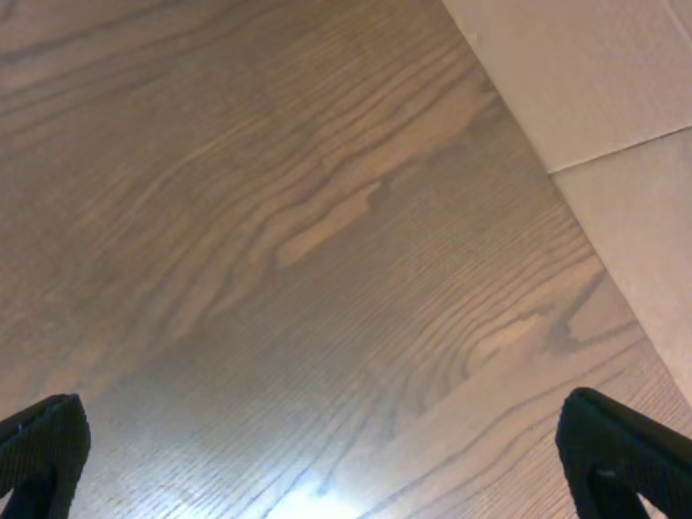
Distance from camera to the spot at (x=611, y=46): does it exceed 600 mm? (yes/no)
no
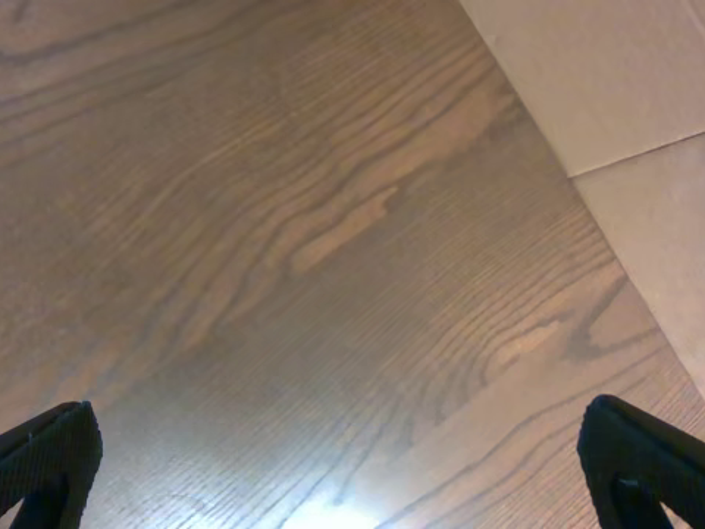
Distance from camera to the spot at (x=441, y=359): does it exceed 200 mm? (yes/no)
yes
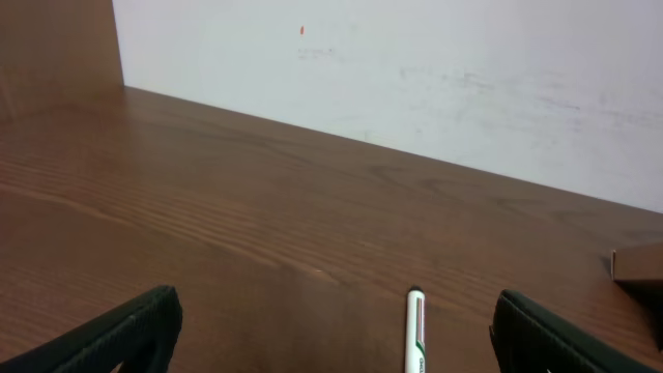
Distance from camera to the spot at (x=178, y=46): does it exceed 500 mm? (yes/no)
yes
